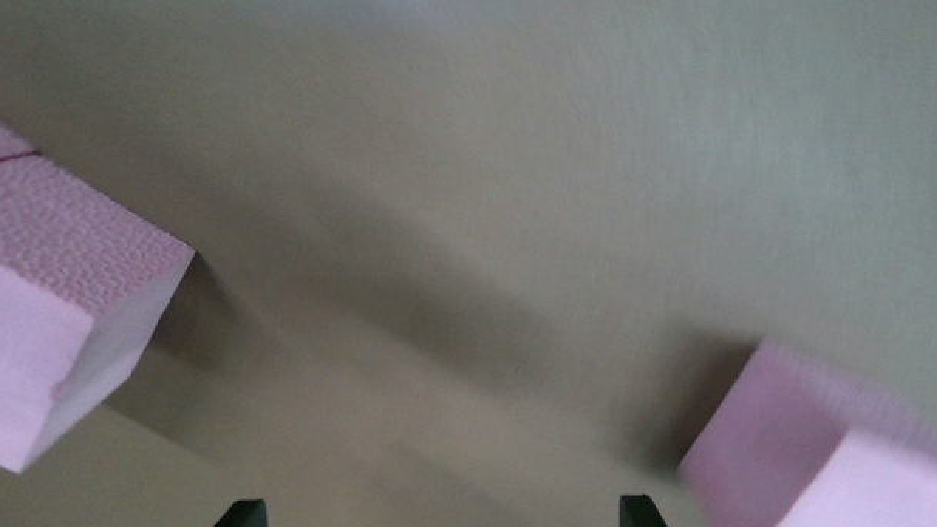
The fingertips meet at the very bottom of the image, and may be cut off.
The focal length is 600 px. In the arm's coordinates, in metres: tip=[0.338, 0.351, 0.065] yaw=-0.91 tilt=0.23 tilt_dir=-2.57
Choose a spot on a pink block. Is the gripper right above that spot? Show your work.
Pink block: at (56, 325)
Spot straight below the gripper: (457, 380)
Offset right in the image ≈ -0.101 m
Offset up in the image ≈ 0.051 m
Image right, in the arm's axes = (cos(yaw), sin(yaw)) = (cos(-0.91), sin(-0.91)) = (0.614, -0.790)
Image up, in the arm's axes = (-sin(yaw), cos(yaw)) = (0.790, 0.614)
Move = offset right × image right + offset up × image up = -0.101 × (0.614, -0.790) + 0.051 × (0.790, 0.614) = (-0.022, 0.111) m
New position = tip + move = (0.338, 0.351) + (-0.022, 0.111) = (0.316, 0.462) m
Distance to move = √((-0.022)² + 0.111²) = 0.113 m
Lined up (within 0.02 m)? 0.113 ≥ 0.02, so no
